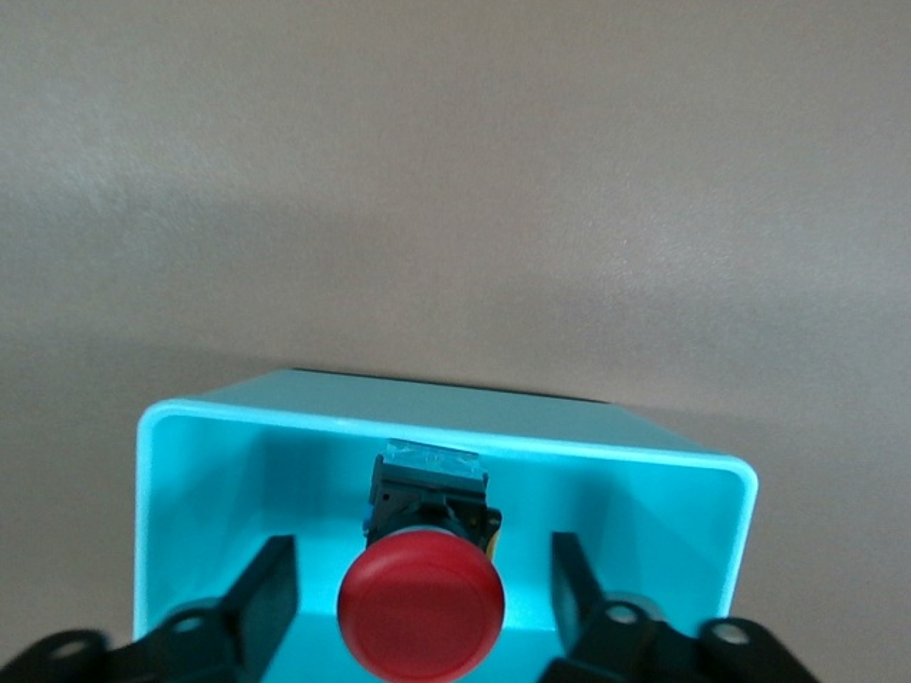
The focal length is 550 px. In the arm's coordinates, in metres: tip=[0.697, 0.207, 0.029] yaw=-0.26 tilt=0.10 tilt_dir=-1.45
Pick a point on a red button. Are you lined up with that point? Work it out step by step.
Red button: pixel (422, 605)
Going straight down, the gripper lands at: (425, 556)
Offset right in the picture ~ 0.001 m
Offset up in the picture ~ 0.014 m, after correcting for the viewing angle (in raw pixels, the point is below the landing spot)
Picture right, in the arm's axes = (cos(yaw), sin(yaw)) = (cos(-0.26), sin(-0.26)) = (0.966, -0.257)
Picture up, in the arm's axes = (-sin(yaw), cos(yaw)) = (0.257, 0.966)
Move = offset right * picture right + offset up * picture up = 0.001 * (0.966, -0.257) + 0.014 * (0.257, 0.966) = (0.005, 0.013) m
Target = tip + move = (0.697, 0.207) + (0.005, 0.013) = (0.702, 0.220) m
Length of the move = sqrt(0.005**2 + 0.013**2) = 0.014 m
Lined up (within 0.02 m)? 0.014 < 0.02, so yes
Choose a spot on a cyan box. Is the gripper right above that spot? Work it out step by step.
Cyan box: pixel (427, 413)
Going straight down, the gripper lands at: (425, 556)
Offset right in the picture ~ 0.003 m
Offset up in the picture ~ 0.048 m
Picture right, in the arm's axes = (cos(yaw), sin(yaw)) = (cos(-0.26), sin(-0.26)) = (0.966, -0.257)
Picture up, in the arm's axes = (-sin(yaw), cos(yaw)) = (0.257, 0.966)
Move = offset right * picture right + offset up * picture up = 0.003 * (0.966, -0.257) + 0.048 * (0.257, 0.966) = (0.015, 0.046) m
Target = tip + move = (0.697, 0.207) + (0.015, 0.046) = (0.712, 0.253) m
Length of the move = sqrt(0.015**2 + 0.046**2) = 0.048 m
Lined up (within 0.02 m)? 0.048 >= 0.02, so no
